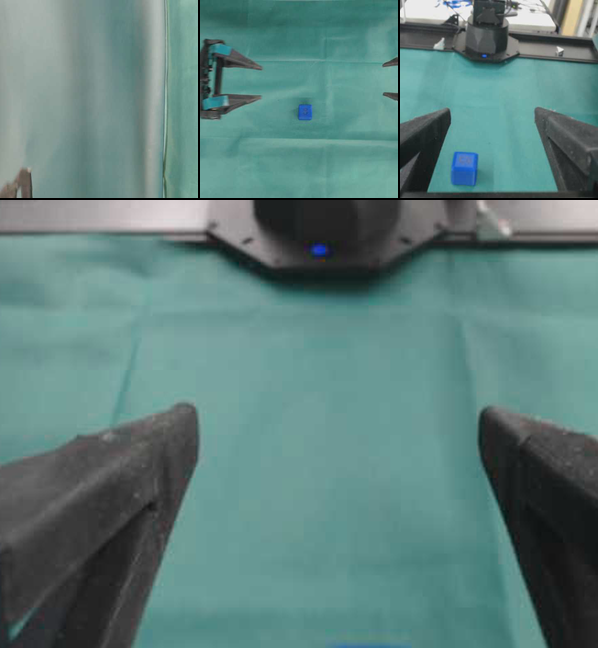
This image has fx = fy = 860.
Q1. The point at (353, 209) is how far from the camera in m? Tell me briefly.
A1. 0.662 meters from the camera.

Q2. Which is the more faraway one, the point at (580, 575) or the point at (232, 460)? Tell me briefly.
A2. The point at (232, 460) sits farther back.

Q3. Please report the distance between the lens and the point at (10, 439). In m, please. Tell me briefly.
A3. That's 0.559 meters.

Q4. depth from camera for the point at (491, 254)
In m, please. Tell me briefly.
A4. Around 0.694 meters.

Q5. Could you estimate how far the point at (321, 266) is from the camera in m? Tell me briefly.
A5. About 0.658 meters.

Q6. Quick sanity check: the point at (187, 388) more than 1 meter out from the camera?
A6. no

